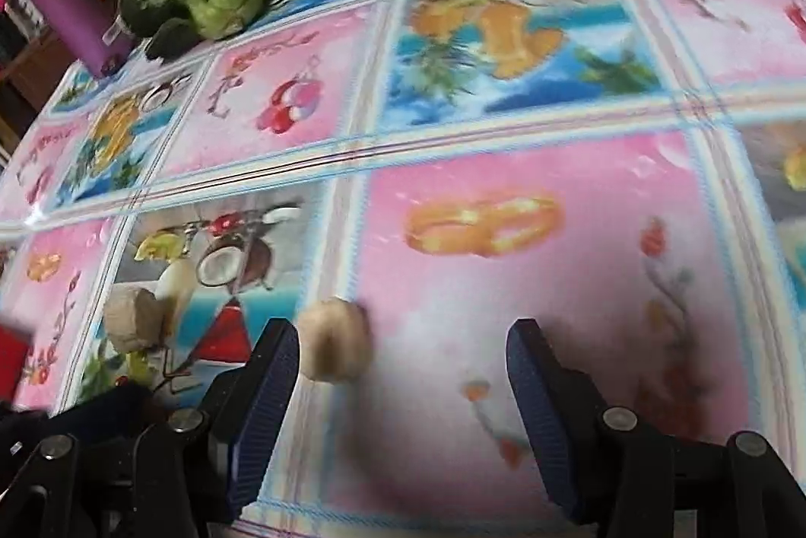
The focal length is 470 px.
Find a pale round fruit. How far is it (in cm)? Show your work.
Location: (336, 339)
Edge pixels: (331, 298), (338, 383)
Size in the image = sqrt((338 - 331)^2 + (383 - 298)^2) = 85 px
True size ≈ 2.7 cm
Distance = focal length * true size / size in the image = 470 * 2.7 / 85 = 14.9 cm
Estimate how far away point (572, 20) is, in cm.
20.8
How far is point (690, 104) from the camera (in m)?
0.15
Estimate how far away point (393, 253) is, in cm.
16.1
